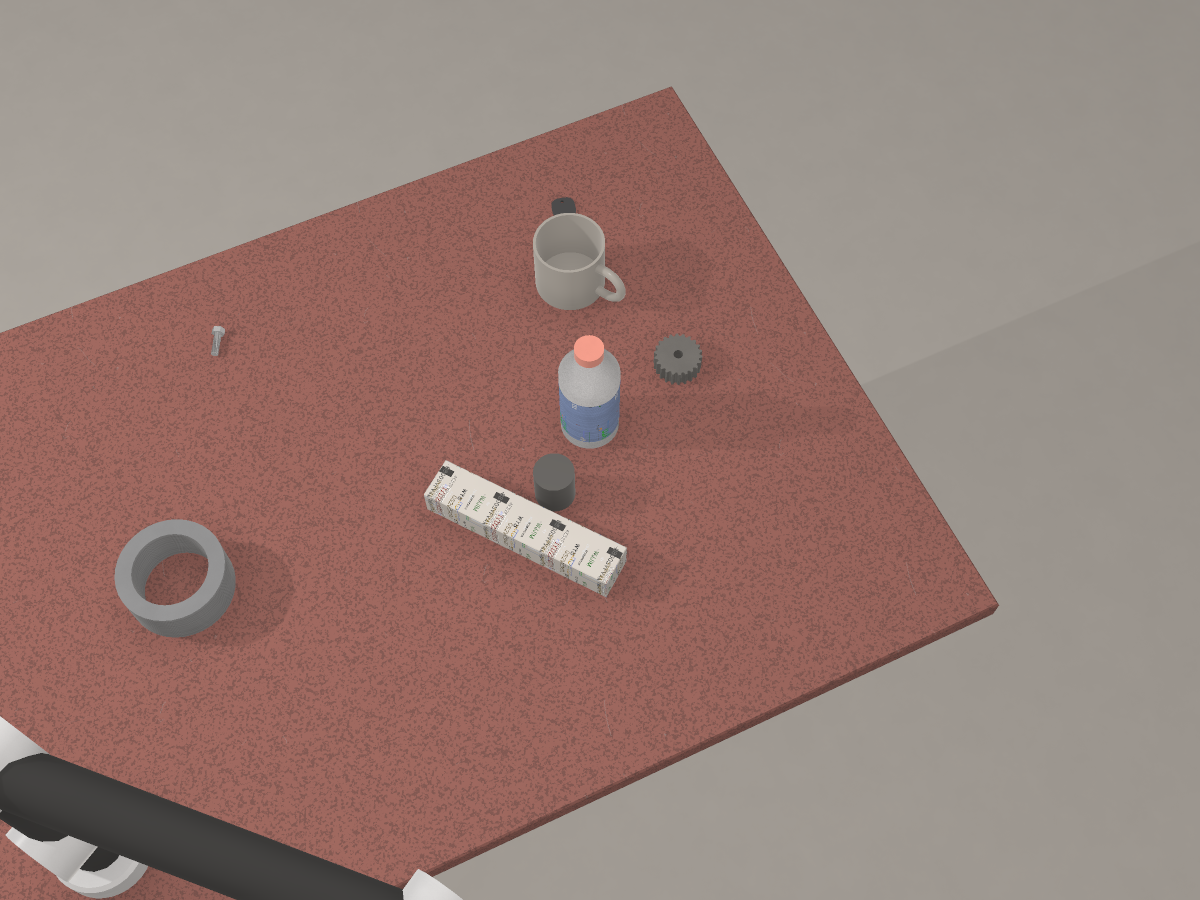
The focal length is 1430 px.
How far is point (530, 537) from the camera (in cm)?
144.8
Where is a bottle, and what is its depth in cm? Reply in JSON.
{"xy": [589, 394], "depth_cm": 143.6}
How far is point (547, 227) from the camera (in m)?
1.587
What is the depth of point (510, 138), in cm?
256.7
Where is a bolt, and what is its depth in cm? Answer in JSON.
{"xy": [217, 339], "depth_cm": 158.6}
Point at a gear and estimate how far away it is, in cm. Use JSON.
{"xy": [677, 359], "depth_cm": 156.0}
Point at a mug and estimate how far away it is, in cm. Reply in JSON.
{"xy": [572, 252], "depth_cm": 164.5}
